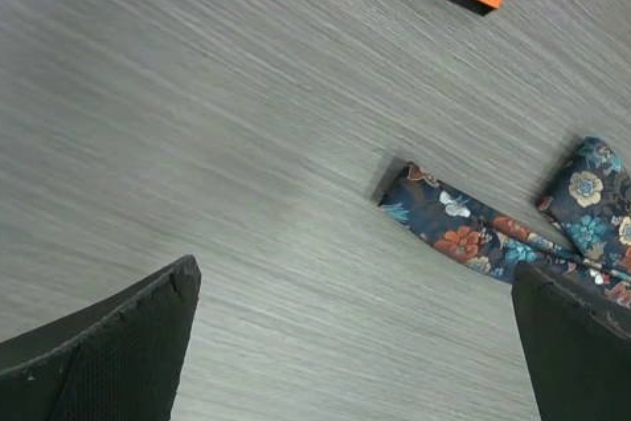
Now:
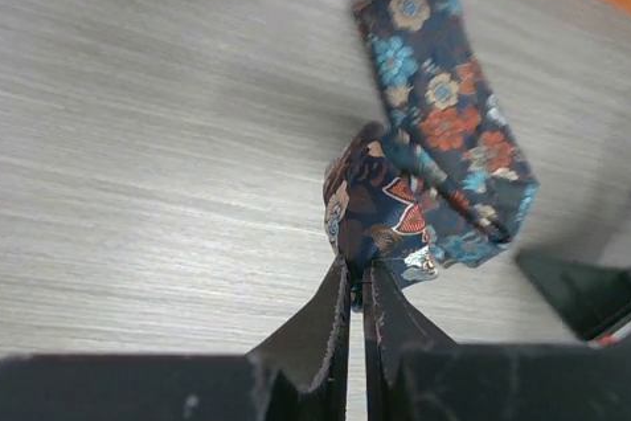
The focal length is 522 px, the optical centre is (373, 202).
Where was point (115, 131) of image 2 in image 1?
[334, 116]
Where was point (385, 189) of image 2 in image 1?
moved
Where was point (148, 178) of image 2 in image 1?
[350, 167]
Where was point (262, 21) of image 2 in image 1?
[473, 47]
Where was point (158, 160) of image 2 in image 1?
[362, 153]
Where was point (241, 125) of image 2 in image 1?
[438, 136]
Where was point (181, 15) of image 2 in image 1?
[412, 24]
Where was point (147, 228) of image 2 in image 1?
[337, 218]
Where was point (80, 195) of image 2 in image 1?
[287, 170]
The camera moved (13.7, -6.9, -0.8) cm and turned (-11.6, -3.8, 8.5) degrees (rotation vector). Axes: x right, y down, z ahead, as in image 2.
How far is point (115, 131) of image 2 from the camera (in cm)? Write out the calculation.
Same point in image 1: (334, 116)
Lens distortion: small
Without the rotation = (334, 116) rotated by (11.6, 3.8, -8.5) degrees = (346, 8)
Disparity in x = 346 - 115 = 231 px
Pixels from centre = 346 - 373 = -27 px
Depth = (focal length * move right - pixels from centre * move ahead) / disparity = (522 * 13.7 - (-27) * (-0.8)) / 231 = (7151.4 - 21.6) / 231 = 7129.8 / 231 = 30.9 cm
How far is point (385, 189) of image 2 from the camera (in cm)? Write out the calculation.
Same point in image 1: it moved, so can't triangulate
Depth ≈ 15.5 cm
